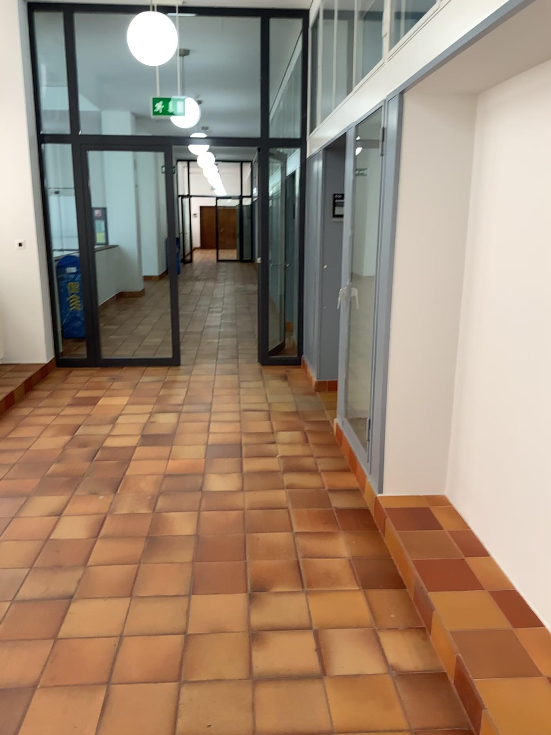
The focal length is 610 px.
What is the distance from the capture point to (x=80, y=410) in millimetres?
4992

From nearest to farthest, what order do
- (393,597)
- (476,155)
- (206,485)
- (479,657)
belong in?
1. (479,657)
2. (393,597)
3. (476,155)
4. (206,485)

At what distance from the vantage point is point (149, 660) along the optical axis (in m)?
2.23

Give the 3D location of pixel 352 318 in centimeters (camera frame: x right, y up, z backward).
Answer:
(48, 25, -373)

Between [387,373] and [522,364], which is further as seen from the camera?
[387,373]

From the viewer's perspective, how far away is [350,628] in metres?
2.41

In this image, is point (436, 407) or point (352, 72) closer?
point (436, 407)

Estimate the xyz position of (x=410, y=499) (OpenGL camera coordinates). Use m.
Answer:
(0.74, -0.76, -3.33)

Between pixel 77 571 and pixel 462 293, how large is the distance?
89.7 inches

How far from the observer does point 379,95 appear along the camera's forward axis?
119 inches

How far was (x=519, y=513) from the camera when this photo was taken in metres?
2.44

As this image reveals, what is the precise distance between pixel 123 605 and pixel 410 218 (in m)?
2.23

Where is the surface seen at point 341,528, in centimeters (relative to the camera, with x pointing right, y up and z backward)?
(35, -89, -320)

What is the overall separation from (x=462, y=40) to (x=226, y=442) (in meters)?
3.02

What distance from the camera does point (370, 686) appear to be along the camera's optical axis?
6.95 feet

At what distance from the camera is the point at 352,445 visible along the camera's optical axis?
4.04 metres

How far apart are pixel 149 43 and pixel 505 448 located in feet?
12.2

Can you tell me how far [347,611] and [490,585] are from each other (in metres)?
0.60

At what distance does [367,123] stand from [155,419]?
272 centimetres

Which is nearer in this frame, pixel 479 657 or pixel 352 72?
pixel 479 657

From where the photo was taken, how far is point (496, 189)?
267 centimetres

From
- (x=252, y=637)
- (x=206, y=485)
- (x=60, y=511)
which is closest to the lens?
(x=252, y=637)

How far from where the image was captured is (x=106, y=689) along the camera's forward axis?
2.09 metres
